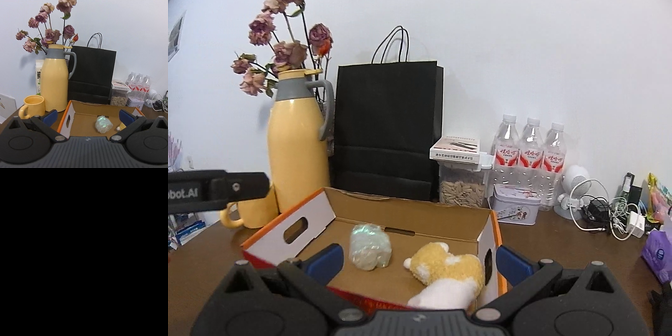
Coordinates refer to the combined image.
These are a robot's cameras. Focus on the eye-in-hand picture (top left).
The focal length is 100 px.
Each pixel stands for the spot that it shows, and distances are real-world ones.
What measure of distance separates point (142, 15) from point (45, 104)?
87.2 cm

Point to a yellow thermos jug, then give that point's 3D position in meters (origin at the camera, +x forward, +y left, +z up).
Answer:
(54, 82), at (0.408, 0.126, 0.005)

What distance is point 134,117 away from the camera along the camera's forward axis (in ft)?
0.316

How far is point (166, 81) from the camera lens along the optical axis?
599 millimetres

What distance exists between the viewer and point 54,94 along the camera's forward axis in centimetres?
42.0

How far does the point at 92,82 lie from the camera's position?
547mm

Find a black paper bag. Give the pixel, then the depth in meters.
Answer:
(91,76), 0.540 meters

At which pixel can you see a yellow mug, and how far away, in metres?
(33, 106), 0.344 metres

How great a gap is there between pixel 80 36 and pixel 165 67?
0.709 m

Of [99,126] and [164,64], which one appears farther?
[164,64]

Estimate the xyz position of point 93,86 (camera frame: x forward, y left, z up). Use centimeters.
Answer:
(54.9, -5.6, -1.5)

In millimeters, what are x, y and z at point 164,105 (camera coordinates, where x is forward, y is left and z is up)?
(559, -635, -165)

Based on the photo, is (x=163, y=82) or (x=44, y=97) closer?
(x=44, y=97)

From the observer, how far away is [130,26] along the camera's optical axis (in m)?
0.532

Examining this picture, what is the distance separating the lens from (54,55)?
39.7 centimetres

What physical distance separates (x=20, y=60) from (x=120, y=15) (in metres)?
0.846

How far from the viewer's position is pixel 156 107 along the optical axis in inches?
22.80

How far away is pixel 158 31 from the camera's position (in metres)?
0.503

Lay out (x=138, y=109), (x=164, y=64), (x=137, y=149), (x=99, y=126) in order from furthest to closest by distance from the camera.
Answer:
(x=164, y=64) → (x=138, y=109) → (x=99, y=126) → (x=137, y=149)

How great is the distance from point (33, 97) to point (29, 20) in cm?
42.0
